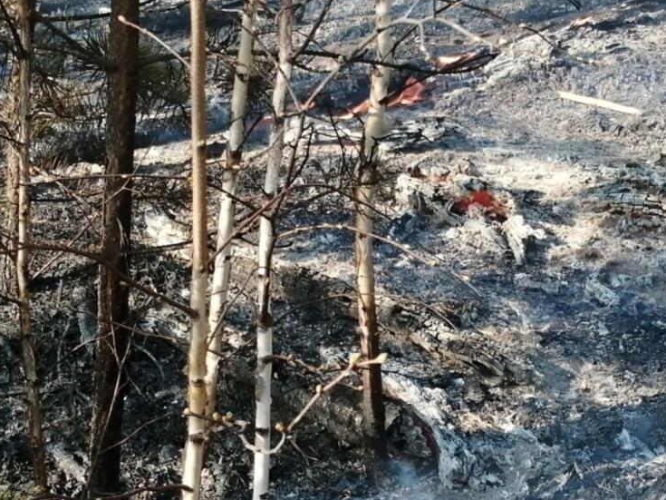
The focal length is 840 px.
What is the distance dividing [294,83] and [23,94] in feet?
35.1

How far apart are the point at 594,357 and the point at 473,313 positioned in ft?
4.54

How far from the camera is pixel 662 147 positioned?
12.4m

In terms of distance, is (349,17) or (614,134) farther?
(349,17)

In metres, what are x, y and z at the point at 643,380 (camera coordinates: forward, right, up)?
(7.83, 2.95, -1.24)

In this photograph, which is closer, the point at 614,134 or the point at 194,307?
the point at 194,307

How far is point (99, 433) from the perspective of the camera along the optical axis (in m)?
5.99

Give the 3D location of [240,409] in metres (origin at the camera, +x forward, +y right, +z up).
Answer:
(7.85, -0.86, -1.49)

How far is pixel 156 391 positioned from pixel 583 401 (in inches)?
158

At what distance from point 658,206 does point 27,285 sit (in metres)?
7.96

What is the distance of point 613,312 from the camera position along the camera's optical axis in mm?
8848

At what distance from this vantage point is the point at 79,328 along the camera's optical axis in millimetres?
8802

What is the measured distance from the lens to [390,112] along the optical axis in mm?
14605

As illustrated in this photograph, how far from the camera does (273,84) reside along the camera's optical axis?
14.4ft

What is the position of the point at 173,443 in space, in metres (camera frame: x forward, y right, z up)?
(7.64, -1.44, -1.75)

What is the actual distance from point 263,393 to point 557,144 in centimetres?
984

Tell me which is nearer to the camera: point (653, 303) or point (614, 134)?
point (653, 303)

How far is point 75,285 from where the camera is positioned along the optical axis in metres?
9.38

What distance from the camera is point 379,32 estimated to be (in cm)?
320

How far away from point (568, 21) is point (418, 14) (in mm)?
2979

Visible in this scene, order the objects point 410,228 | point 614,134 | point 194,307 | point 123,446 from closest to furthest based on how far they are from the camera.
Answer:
point 194,307, point 123,446, point 410,228, point 614,134

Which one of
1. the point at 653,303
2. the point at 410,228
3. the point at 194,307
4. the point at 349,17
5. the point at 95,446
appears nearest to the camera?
the point at 194,307

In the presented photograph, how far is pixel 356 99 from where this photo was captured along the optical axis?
1485cm
